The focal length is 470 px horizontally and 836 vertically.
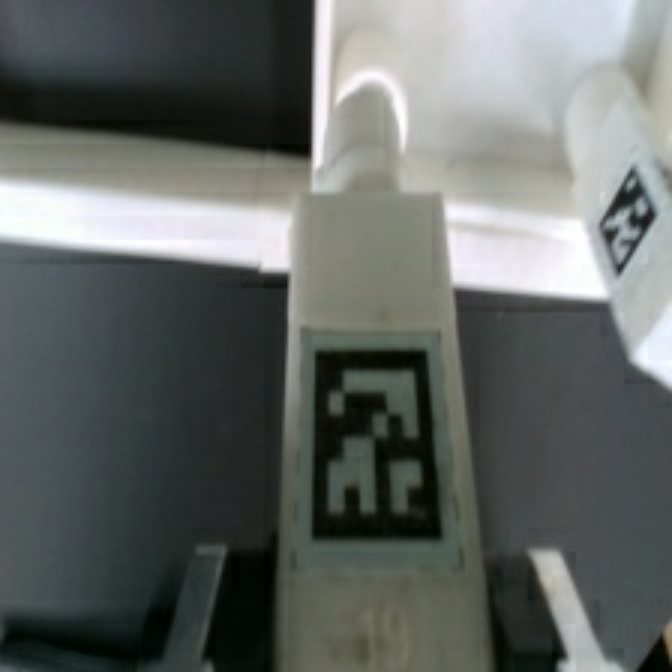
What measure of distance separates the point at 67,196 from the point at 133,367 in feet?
0.34

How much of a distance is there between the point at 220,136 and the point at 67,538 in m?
0.27

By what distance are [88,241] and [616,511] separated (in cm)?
37.8

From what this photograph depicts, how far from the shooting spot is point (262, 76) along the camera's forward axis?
9.17 inches

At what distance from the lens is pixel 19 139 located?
0.773ft

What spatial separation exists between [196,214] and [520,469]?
9.93 inches

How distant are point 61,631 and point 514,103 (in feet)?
1.56

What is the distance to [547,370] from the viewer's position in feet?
1.02

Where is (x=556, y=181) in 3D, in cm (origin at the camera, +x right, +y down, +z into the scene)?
(11.0, -4.3, 24.2)

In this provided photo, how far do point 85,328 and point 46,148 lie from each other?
0.280 ft

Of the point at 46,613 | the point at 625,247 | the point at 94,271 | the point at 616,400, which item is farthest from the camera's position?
the point at 46,613

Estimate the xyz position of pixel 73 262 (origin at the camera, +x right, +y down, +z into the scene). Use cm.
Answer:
(-15.8, -2.3, 28.1)

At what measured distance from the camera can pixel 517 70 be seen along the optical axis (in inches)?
8.97

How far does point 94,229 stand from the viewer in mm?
231

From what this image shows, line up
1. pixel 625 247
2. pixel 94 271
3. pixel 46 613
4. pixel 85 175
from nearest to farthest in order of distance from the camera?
pixel 625 247 → pixel 85 175 → pixel 94 271 → pixel 46 613

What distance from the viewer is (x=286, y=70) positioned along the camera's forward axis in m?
0.23

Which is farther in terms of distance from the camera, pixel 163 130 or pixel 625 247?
pixel 163 130

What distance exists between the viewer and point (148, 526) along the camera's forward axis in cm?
38.5

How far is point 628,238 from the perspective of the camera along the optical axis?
7.76 inches

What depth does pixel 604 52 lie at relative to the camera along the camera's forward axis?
0.736ft

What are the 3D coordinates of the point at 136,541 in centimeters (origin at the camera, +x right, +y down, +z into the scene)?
(-16.9, 9.8, 39.4)

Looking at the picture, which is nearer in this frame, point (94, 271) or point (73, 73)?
point (73, 73)

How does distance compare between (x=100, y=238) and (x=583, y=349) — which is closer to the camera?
(x=100, y=238)
